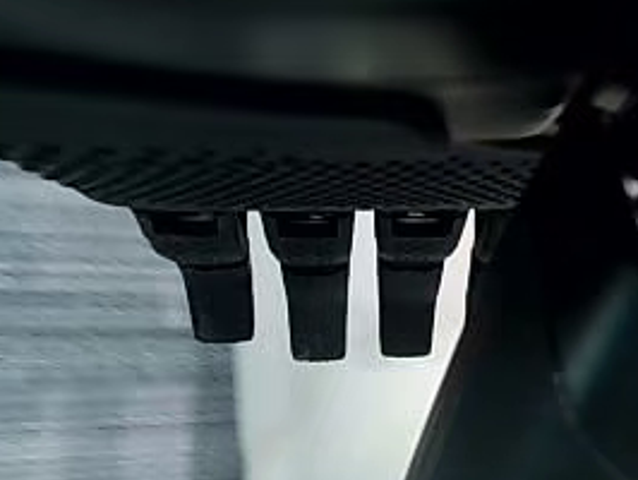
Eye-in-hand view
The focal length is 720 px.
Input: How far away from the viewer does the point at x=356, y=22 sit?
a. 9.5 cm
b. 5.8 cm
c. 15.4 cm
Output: b.
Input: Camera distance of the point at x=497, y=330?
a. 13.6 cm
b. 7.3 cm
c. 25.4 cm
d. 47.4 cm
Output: b.
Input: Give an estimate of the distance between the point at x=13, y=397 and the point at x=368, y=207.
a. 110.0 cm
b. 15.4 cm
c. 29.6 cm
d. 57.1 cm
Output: d.
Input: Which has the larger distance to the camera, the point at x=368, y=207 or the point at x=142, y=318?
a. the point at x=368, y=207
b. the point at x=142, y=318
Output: b.
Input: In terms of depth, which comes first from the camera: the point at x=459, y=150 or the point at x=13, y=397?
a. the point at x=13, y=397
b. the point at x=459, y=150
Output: b.
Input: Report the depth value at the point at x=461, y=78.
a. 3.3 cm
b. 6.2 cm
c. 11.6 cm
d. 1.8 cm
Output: b.
